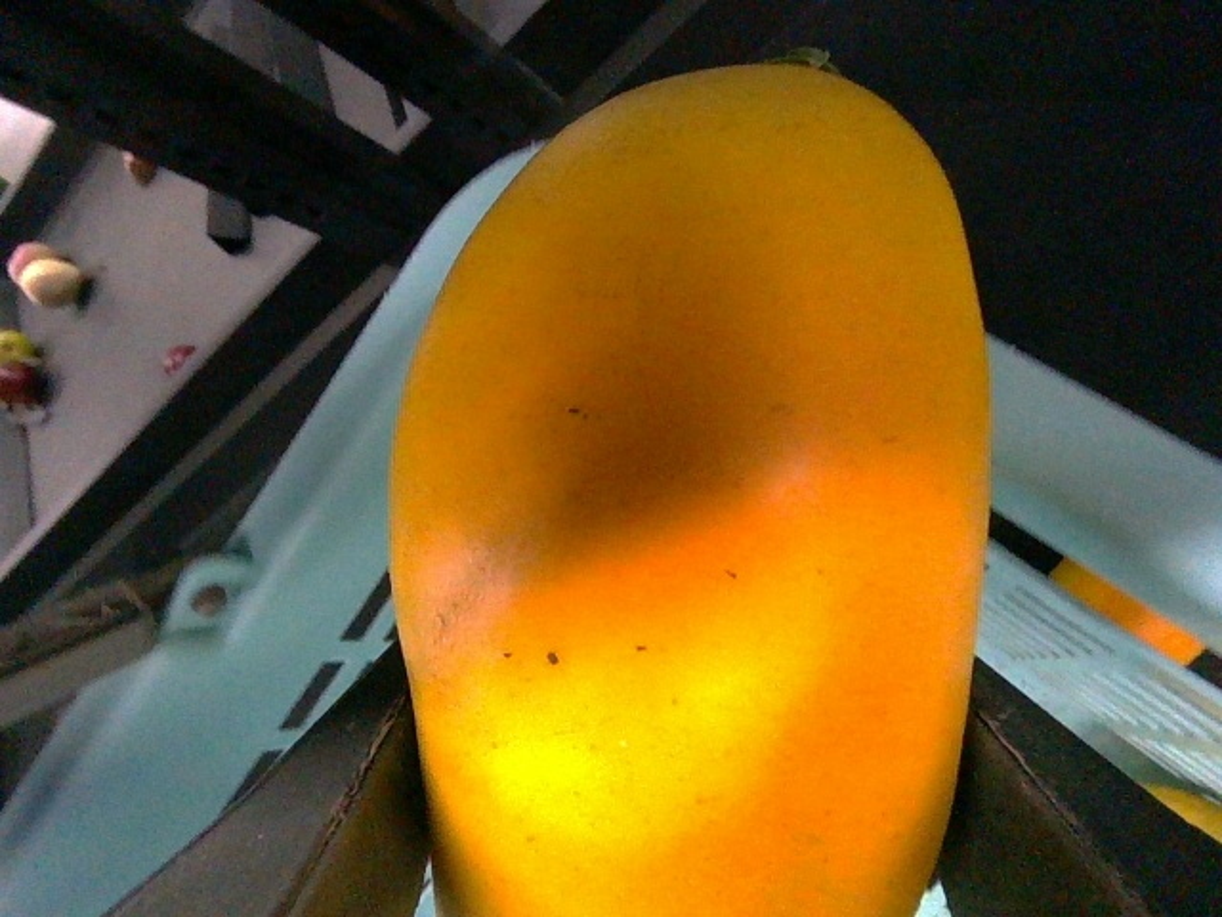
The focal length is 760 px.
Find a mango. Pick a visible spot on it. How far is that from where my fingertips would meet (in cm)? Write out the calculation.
Where the fingertips would meet: pixel (671, 638), depth: about 10.0 cm
Mango: pixel (688, 518), depth: about 6.3 cm
Ahead = object depth - fingertip depth = 6.3 - 10.0 = -3.7 cm
Right of the fingertips: about -0.2 cm
Down from the fingertips: about -1.8 cm
Total distance = sqrt(ahead^2 + right^2 + down^2) = sqrt((-3.7)^2 + (-0.2)^2 + (-1.8)^2) = 4.1 cm
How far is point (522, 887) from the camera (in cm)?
6.9
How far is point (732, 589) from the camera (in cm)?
6.2
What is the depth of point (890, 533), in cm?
6.4
